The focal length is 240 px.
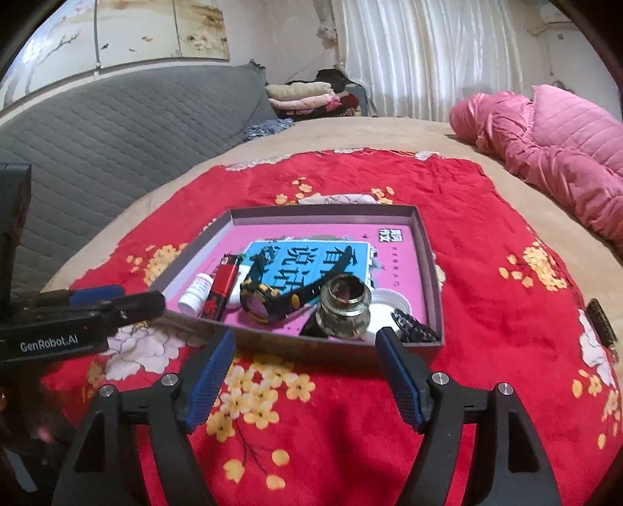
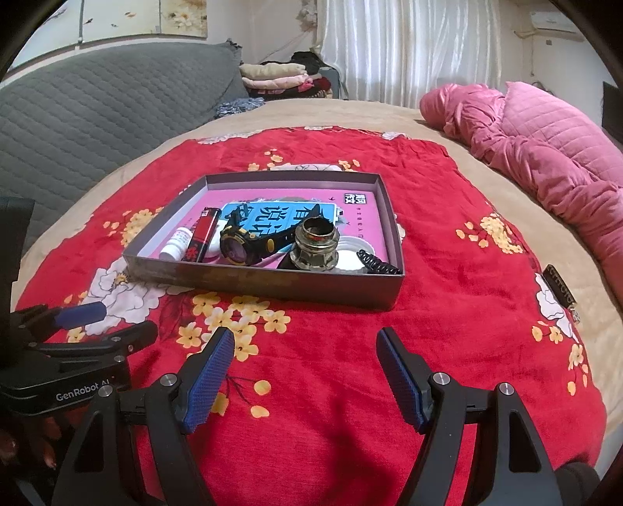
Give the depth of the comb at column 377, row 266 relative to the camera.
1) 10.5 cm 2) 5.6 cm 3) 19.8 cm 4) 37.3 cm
3
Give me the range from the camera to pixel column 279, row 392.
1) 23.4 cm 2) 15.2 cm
2
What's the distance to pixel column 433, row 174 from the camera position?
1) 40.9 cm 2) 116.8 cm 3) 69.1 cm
1
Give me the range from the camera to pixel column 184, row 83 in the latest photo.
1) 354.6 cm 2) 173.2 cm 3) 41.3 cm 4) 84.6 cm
4
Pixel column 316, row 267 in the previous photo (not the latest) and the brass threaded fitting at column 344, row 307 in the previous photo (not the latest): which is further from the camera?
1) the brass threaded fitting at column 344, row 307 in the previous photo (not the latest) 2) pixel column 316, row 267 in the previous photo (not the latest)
2
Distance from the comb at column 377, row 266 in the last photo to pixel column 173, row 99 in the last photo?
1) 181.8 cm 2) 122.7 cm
2
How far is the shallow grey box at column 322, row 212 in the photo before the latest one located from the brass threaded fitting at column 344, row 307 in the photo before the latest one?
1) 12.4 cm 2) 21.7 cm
2
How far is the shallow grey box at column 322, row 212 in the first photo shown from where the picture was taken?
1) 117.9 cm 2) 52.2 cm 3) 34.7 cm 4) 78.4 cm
3
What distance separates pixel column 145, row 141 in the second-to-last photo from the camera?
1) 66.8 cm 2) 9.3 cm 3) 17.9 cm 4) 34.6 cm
1
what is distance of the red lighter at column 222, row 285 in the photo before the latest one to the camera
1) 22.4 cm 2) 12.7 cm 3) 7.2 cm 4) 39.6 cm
1
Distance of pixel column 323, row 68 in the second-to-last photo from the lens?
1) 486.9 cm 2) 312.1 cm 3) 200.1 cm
3
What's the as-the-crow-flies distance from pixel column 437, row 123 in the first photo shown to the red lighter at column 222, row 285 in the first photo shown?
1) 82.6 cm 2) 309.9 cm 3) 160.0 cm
3
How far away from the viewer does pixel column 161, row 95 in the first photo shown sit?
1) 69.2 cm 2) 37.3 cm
1
